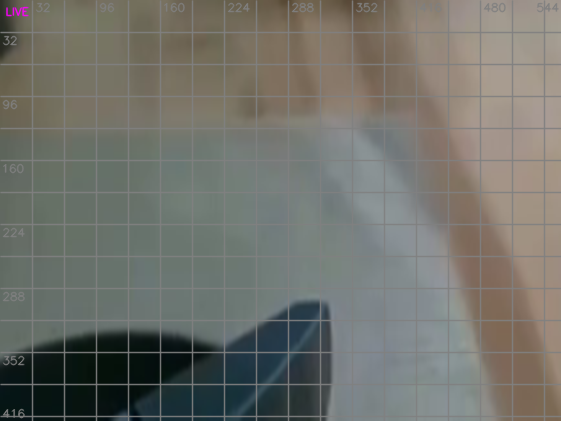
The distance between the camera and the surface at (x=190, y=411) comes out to 7.6 centimeters.
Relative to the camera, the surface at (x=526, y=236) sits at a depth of 45.4 centimeters.
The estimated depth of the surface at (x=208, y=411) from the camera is 7.6 centimeters.
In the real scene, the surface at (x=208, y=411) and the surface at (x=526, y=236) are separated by 40.4 centimeters, point to point.
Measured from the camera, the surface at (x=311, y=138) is 49.0 centimeters away.
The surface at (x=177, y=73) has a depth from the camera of 51.7 centimeters.
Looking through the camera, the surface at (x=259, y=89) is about 51.2 centimeters away.
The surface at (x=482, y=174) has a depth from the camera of 48.2 centimeters.
